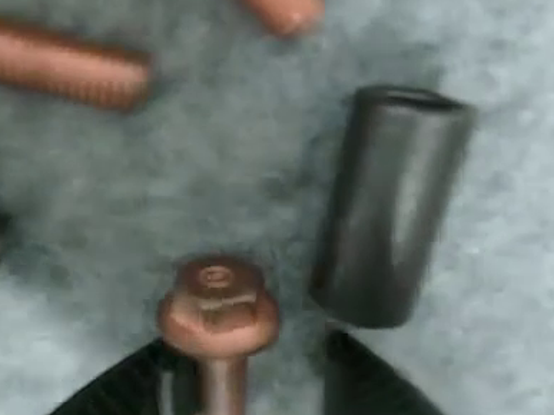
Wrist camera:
depth of point (433, 188)
In m, please. Round it. Format: JSON
Answer: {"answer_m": 0.09}
camera to point (387, 49) distance pls
In m, please. Round it. Format: JSON
Answer: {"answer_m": 0.10}
What's the camera's distance to point (106, 122) in m? Round it. Format: JSON
Answer: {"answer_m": 0.10}
Distance from camera to point (514, 140): does it exceed 0.3m? Format: JSON
Answer: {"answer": false}
